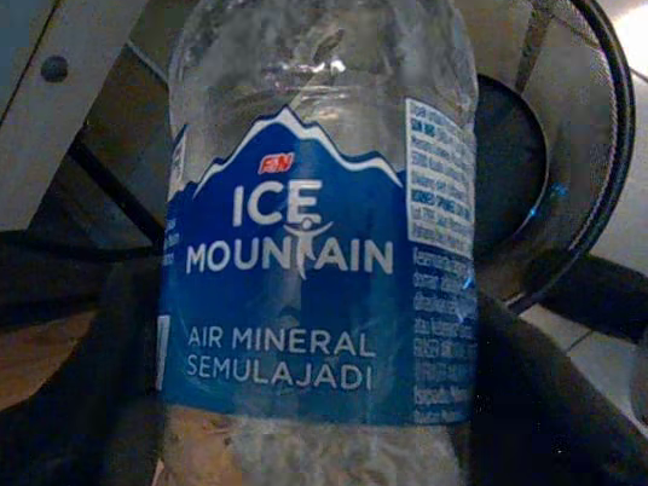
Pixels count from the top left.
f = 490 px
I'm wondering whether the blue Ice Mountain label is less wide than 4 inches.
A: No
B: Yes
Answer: B
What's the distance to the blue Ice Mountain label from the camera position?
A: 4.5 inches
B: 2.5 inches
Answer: B
